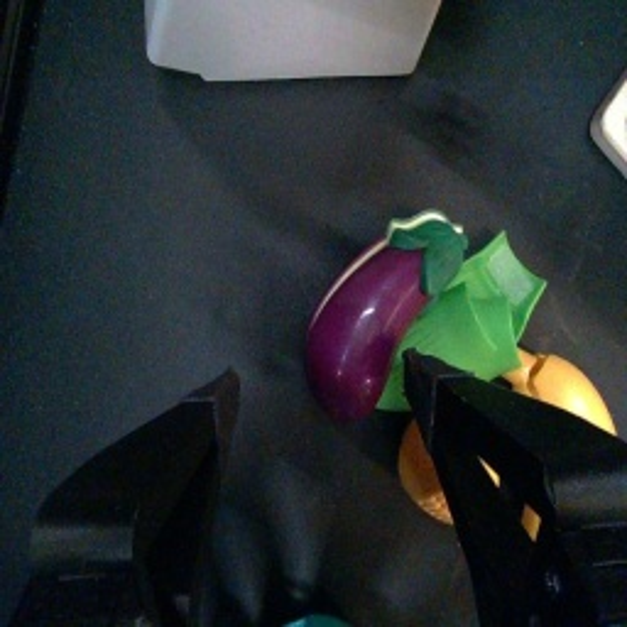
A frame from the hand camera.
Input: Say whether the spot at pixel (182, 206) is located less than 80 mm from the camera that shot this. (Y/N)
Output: N
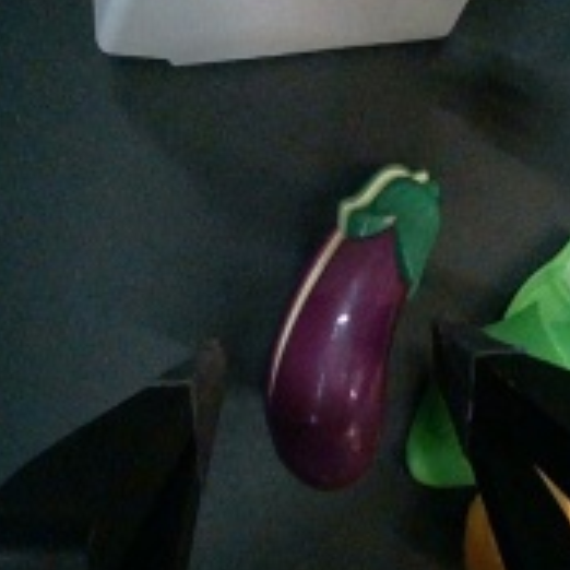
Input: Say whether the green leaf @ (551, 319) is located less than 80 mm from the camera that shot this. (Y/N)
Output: N
